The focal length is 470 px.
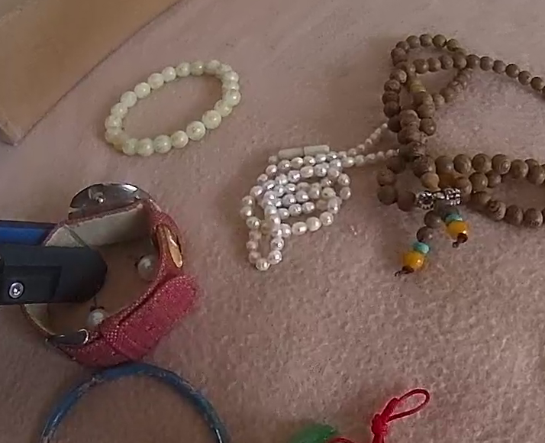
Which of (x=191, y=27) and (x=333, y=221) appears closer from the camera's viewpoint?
(x=333, y=221)

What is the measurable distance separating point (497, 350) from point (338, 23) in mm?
184

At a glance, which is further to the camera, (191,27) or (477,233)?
(191,27)

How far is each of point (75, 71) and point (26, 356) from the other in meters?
0.16

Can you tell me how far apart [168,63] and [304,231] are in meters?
0.13

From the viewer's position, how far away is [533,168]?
0.15 m

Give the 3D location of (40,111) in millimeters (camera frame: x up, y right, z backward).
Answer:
(65, -123, -225)

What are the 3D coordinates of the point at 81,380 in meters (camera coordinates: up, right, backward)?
(-0.047, -0.064, -0.139)

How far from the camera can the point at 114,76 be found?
0.24 meters

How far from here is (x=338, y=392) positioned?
123mm

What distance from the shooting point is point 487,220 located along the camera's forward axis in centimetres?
14.8

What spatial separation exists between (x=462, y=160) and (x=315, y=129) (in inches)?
2.36

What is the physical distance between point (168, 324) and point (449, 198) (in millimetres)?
96

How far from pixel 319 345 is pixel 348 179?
0.195 ft

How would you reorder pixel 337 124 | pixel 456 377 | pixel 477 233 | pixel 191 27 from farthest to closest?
pixel 191 27 → pixel 337 124 → pixel 477 233 → pixel 456 377

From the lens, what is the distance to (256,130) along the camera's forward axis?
0.617ft

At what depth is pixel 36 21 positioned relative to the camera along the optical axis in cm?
19.4

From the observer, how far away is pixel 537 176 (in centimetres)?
14.7

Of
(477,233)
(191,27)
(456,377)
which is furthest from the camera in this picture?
(191,27)

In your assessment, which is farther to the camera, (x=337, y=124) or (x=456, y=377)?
(x=337, y=124)

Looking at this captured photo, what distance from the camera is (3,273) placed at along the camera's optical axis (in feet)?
0.40

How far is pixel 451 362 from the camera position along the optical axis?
0.12m

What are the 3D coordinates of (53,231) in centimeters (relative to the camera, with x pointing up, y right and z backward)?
(0.1, -7.7, -15.4)
